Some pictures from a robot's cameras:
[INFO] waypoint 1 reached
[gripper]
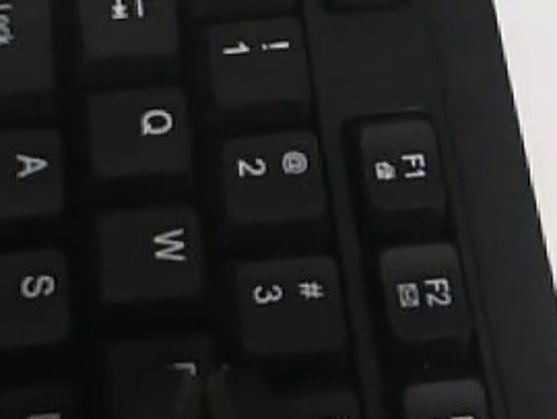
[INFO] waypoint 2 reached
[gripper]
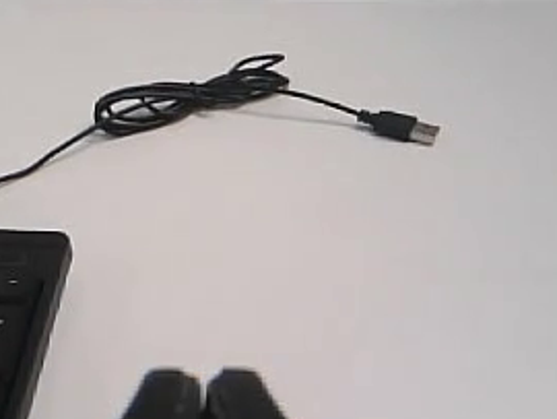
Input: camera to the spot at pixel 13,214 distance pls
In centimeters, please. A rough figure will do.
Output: 45
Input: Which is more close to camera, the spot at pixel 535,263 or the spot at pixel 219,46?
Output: spot at pixel 535,263
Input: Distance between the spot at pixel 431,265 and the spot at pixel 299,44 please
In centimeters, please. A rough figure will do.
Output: 22
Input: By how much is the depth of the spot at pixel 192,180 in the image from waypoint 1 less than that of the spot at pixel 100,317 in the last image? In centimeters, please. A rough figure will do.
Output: 25
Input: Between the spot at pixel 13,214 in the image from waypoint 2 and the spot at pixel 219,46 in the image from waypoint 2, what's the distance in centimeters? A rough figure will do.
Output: 20
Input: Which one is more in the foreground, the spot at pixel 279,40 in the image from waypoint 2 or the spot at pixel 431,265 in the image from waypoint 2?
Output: spot at pixel 431,265 in the image from waypoint 2
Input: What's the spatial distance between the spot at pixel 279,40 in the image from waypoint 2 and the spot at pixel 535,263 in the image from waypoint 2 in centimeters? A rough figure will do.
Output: 24
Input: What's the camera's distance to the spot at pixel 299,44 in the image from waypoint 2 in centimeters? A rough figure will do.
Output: 61
